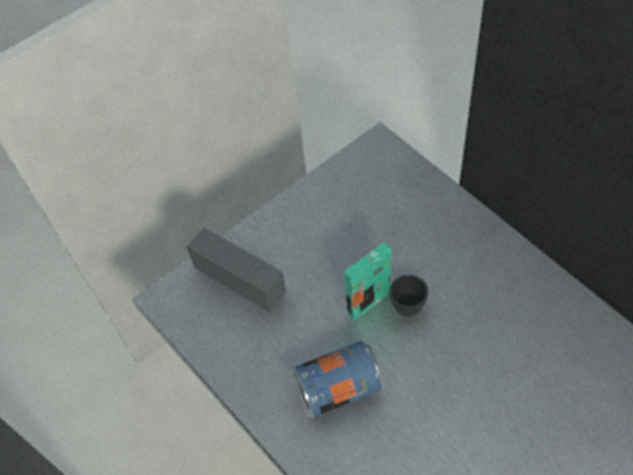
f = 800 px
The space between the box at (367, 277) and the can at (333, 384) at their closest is 2.2 inches.
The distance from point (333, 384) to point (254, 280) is 8.0 inches.
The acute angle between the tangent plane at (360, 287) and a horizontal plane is 90°.
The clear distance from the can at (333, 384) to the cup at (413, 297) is 3.0 inches.
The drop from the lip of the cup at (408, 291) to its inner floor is 1.5 inches.
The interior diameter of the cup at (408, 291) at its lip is 2.0 inches.
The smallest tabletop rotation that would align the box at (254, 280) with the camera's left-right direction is 35°.
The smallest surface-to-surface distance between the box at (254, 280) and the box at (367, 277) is 3.9 inches.
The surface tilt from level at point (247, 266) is 0°.
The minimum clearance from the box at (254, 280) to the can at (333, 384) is 4.6 inches.
